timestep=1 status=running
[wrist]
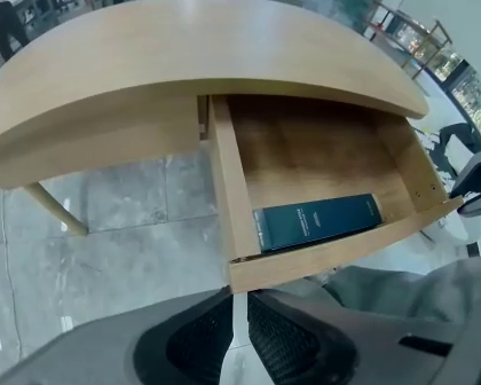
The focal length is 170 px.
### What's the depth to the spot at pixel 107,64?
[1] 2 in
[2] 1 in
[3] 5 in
3

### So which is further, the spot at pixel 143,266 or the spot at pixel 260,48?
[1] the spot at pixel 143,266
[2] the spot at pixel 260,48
1

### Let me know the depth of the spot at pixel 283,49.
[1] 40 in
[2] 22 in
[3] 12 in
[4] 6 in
4

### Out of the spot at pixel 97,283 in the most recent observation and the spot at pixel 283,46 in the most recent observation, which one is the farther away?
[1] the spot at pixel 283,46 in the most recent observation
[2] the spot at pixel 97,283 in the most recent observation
2

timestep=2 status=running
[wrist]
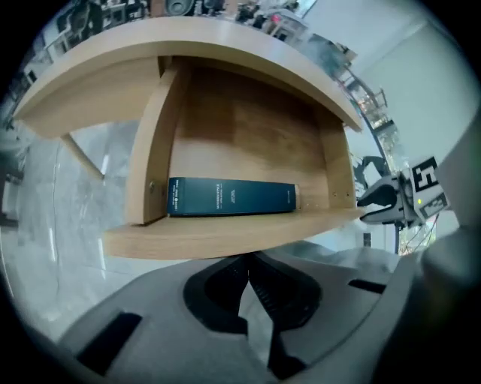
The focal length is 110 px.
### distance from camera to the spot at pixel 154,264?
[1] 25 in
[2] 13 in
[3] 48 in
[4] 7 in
2

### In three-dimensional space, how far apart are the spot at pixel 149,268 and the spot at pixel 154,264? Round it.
1 in.

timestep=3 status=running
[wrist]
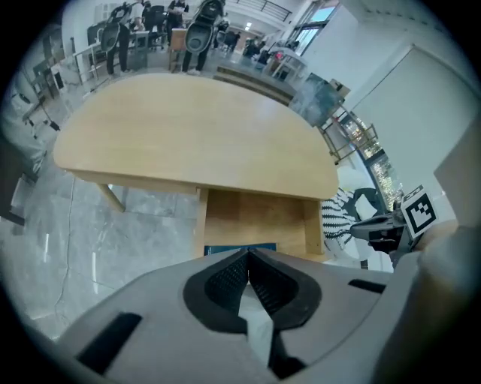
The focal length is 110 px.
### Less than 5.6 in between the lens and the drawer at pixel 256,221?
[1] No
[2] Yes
1

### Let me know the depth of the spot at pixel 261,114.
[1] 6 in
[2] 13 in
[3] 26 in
2

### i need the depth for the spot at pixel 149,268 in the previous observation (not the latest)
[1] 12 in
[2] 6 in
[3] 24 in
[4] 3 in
1

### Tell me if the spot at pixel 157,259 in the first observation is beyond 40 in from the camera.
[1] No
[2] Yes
1

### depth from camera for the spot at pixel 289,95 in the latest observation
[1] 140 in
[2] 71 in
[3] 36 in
2

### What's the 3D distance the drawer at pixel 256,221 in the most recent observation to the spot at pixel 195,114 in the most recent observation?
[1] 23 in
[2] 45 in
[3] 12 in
3

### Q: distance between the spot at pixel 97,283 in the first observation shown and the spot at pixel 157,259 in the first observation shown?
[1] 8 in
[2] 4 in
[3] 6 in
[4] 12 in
1

